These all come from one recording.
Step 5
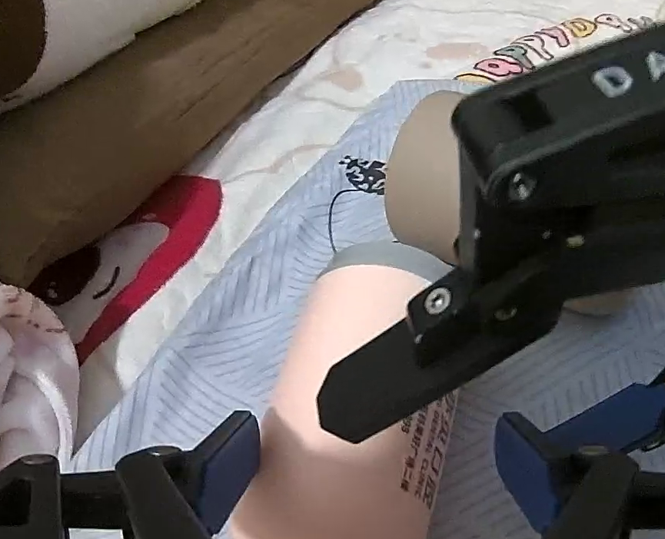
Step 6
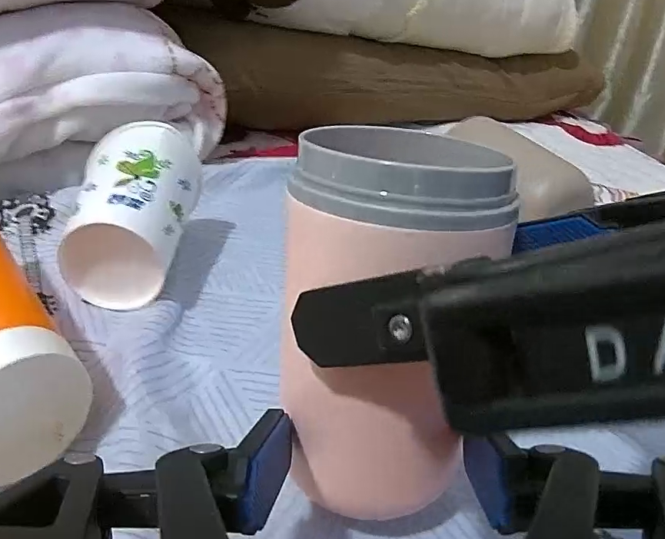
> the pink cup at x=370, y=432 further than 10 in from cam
No.
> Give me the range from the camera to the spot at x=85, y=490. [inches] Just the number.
3.3
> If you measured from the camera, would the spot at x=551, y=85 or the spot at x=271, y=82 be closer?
spot at x=271, y=82
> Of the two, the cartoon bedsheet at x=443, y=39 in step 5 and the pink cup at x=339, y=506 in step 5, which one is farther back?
cartoon bedsheet
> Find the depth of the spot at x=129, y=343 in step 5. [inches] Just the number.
11.1
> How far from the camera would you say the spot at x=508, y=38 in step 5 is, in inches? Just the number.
18.2
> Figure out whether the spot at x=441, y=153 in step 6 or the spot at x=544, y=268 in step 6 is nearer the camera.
spot at x=544, y=268 in step 6
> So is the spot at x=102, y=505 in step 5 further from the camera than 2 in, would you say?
Yes.
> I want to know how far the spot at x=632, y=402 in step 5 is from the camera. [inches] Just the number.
5.6
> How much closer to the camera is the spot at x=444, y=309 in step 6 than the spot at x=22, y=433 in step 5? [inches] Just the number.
5.6
